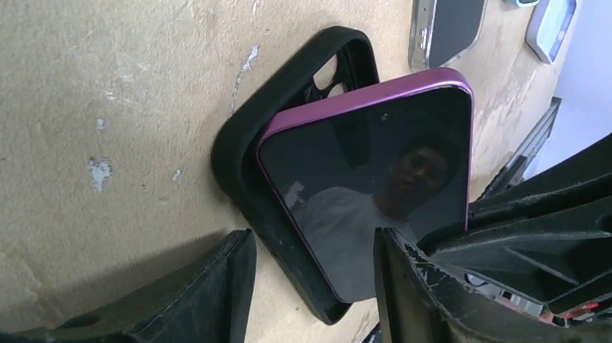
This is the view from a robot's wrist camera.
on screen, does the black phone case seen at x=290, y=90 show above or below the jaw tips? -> Above
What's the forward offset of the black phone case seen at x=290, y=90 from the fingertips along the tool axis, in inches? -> 1.1 inches
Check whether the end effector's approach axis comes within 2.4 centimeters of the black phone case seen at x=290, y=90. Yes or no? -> No
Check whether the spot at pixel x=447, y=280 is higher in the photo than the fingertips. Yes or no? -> No
